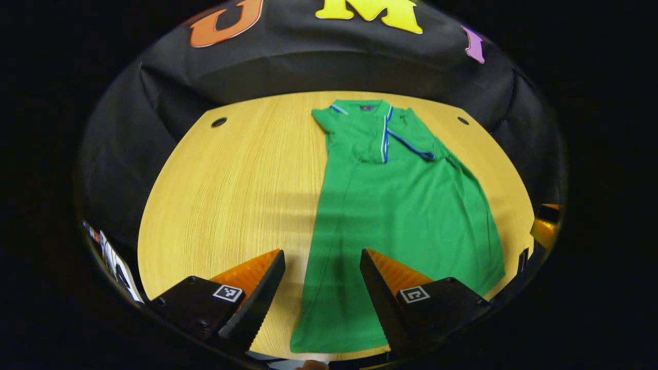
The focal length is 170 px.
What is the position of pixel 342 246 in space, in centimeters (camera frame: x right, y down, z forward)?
(1.7, 7.9, 18.3)

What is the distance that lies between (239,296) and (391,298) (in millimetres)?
84

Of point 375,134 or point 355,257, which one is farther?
point 375,134

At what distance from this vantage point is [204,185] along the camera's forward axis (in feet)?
0.785

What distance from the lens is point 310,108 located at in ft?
1.279

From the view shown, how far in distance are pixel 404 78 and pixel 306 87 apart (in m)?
0.339

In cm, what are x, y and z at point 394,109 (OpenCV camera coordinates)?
(18.3, -24.5, 38.2)

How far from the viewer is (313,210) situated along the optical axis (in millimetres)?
215

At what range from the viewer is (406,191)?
22.5 cm

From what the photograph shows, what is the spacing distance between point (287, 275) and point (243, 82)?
0.594m

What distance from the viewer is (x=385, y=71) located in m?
0.382

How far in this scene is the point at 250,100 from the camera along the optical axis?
1.458 feet

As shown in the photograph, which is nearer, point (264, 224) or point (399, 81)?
point (264, 224)

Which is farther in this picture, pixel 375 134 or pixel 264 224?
pixel 375 134

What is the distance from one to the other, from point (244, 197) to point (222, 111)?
420 mm

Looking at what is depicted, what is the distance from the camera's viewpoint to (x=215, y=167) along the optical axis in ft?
0.870

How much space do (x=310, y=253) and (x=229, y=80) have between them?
601mm

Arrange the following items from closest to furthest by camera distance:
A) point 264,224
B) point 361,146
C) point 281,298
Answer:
1. point 281,298
2. point 264,224
3. point 361,146

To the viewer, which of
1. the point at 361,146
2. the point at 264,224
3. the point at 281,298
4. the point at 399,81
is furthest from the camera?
the point at 399,81

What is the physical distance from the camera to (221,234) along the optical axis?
19.1cm

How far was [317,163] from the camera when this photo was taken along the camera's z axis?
267 mm

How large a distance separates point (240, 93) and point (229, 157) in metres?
0.338

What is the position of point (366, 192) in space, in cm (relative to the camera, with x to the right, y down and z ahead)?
(5.5, 0.8, 22.8)
